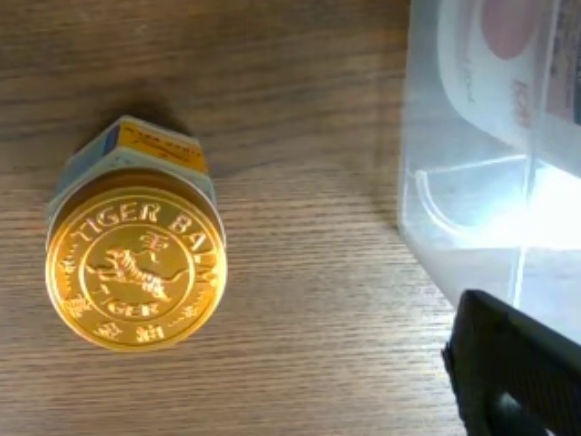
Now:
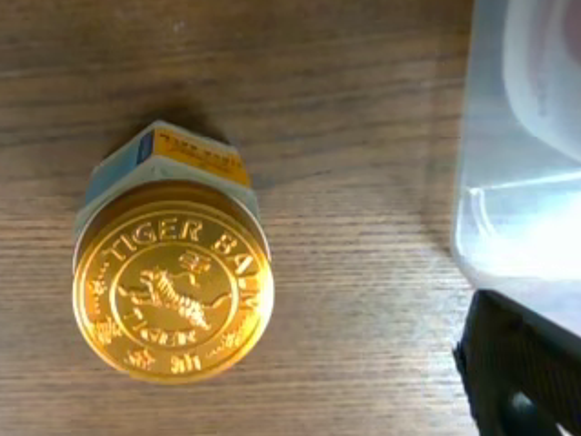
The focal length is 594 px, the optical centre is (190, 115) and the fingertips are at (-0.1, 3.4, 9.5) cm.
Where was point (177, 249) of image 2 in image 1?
[138, 229]
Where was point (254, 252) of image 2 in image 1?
[207, 231]
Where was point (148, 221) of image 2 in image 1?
[111, 205]
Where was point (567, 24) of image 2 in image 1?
[484, 19]
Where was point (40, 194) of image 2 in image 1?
[17, 187]
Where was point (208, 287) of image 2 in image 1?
[167, 263]
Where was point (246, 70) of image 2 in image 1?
[205, 66]
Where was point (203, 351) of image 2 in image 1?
[165, 321]
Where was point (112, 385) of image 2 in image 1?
[90, 364]
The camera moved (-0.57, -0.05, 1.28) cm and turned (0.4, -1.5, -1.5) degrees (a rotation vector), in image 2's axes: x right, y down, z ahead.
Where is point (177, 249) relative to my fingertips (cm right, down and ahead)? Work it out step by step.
Match in image 1: (138, 229)
Lens distortion: small
Without the rotation = (138, 229) rotated by (-0.4, 1.5, 1.5) degrees = (151, 232)
Disparity in x = 151 − 177 = -26 px
Pixels from centre = 151 − 190 = -39 px
Depth = (focal length × move right − pixels from centre × move ahead) ÷ disparity = (594 × (-0.57) − (-39) × 1.28) ÷ (-26) = (-338.58 − (-49.92)) ÷ (-26) = -288.66 ÷ (-26) = 11.1 cm
Right of the camera = (x − centre x) × depth ÷ focal length = (177 − 190) × 11.1 ÷ 594 = -0.2 cm
Down from the camera = (y − centre y) × depth ÷ focal length = (249 − 115) × 11.1 ÷ 594 = 2.5 cm
Offset = (right, down, depth) − fingertips = (-0.2, 2.5, 11.1) − (-0.1, 3.4, 9.5) = (-0.1, -0.9, 1.6) cm
Between the fingers? no
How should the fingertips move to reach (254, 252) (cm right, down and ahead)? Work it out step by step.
Match in image 1: (207, 231)
Lens distortion: small
Without the rotation = (207, 231) rotated by (-0.4, 1.5, 1.5) degrees = (220, 236)
Disparity in x = 220 − 254 = -34 px
Pixels from centre = 220 − 190 = 30 px
Depth = (focal length × move right − pixels from centre × move ahead) ÷ disparity = (594 × (-0.57) − 30 × 1.28) ÷ (-34) = (-338.58 − 38.4) ÷ (-34) = -376.98 ÷ (-34) = 11.1 cm
Right of the camera = (x − centre x) × depth ÷ focal length = (254 − 190) × 11.1 ÷ 594 = 1.2 cm
Down from the camera = (y − centre y) × depth ÷ focal length = (252 − 115) × 11.1 ÷ 594 = 2.6 cm
Offset = (right, down, depth) − fingertips = (1.2, 2.6, 11.1) − (-0.1, 3.4, 9.5) = (1.3, -0.8, 1.6) cm
Between the fingers? no
